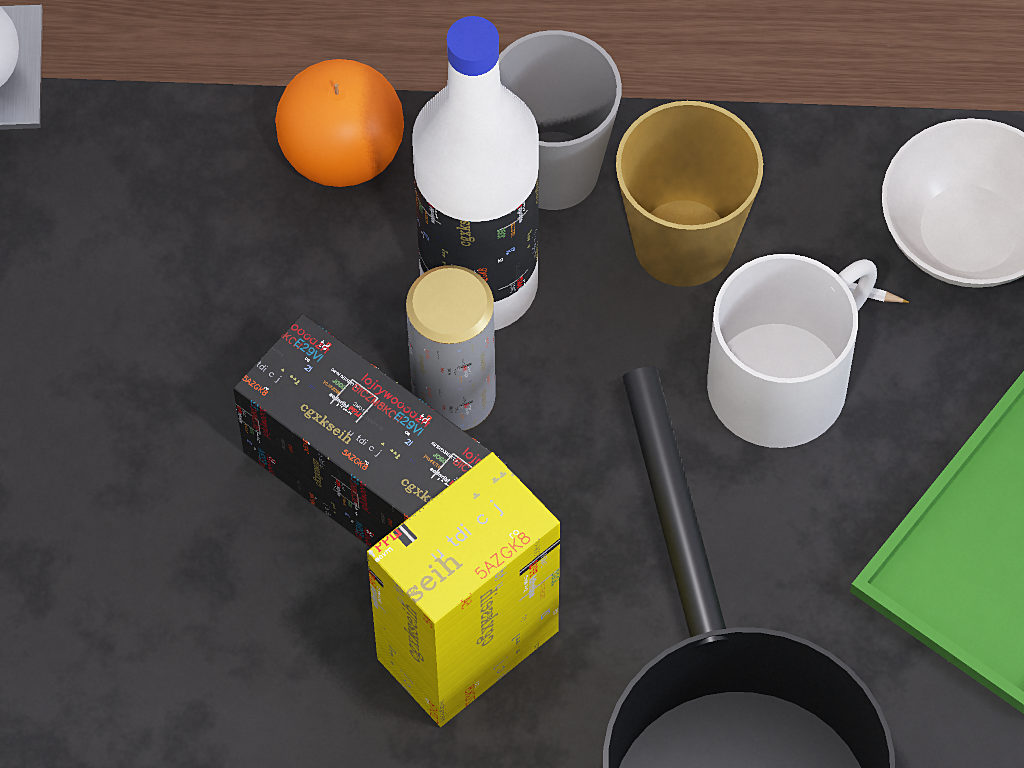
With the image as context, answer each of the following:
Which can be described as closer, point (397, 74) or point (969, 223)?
point (969, 223)

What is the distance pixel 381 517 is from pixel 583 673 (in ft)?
0.520

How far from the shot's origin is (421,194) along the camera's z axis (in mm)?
2302

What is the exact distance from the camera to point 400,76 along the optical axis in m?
3.478

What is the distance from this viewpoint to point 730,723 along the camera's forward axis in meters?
2.306

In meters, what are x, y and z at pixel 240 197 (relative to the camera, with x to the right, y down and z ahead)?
(-0.177, -0.122, 2.471)

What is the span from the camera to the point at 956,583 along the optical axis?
2347 mm

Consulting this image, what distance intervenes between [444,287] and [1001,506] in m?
0.381

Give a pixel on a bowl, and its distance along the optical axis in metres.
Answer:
(960, 202), 2.463 metres

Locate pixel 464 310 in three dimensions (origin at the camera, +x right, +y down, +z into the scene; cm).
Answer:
(-2.9, -4.4, 228.4)

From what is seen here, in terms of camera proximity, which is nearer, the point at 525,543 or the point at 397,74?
the point at 525,543

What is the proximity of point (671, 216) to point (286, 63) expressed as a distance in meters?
1.088

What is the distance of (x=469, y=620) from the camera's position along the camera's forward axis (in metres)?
2.199

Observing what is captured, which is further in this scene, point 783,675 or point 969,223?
point 969,223

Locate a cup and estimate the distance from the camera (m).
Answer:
(565, 108), 2.464 m

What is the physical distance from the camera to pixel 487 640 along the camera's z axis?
2.250 m

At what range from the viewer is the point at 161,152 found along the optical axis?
2.486 metres

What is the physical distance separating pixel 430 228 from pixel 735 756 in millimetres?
373

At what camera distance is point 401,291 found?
8.007 ft
